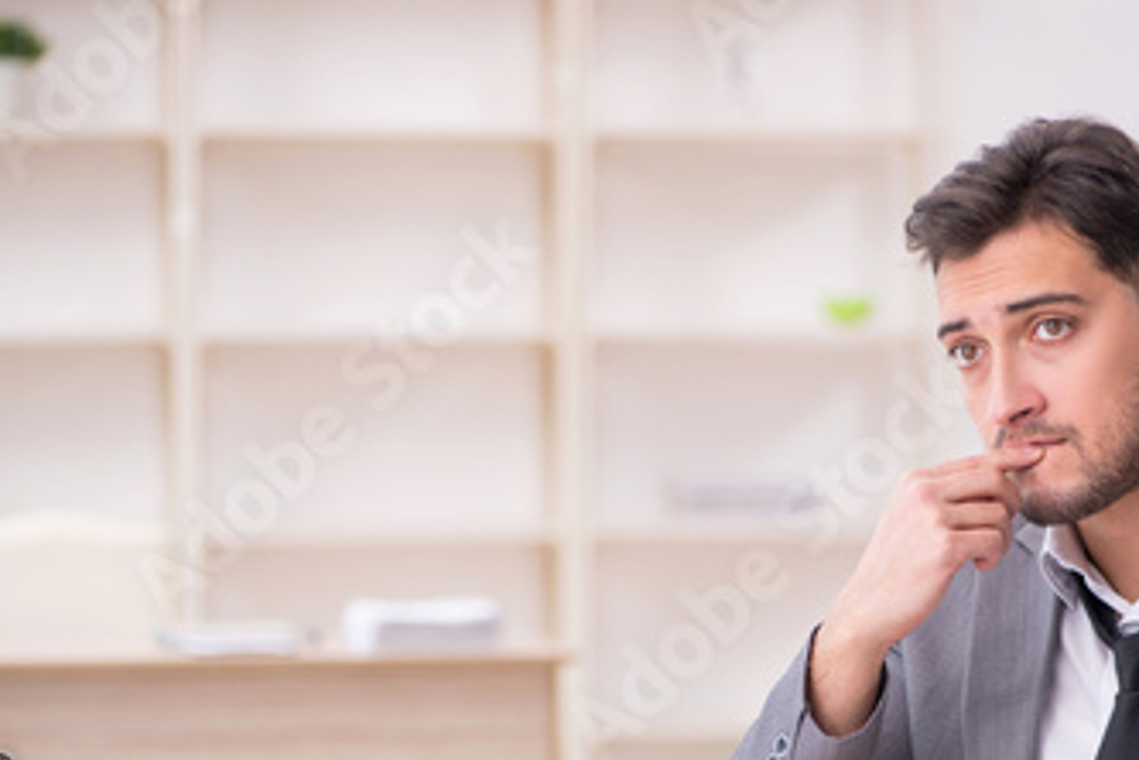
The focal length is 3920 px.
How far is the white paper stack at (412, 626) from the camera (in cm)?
580.5
